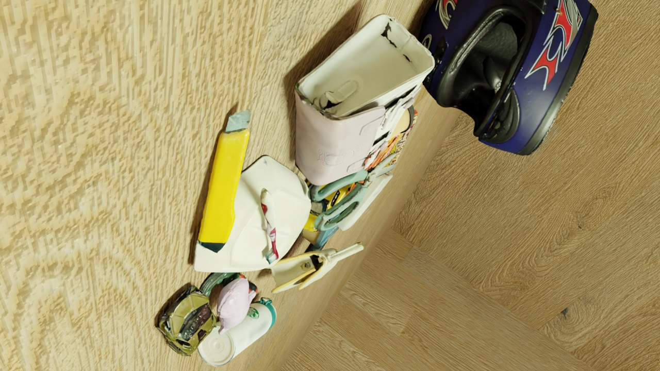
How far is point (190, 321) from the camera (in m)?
0.60
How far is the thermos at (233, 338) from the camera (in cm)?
86.8
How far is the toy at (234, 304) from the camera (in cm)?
69.7
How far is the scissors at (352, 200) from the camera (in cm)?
69.7
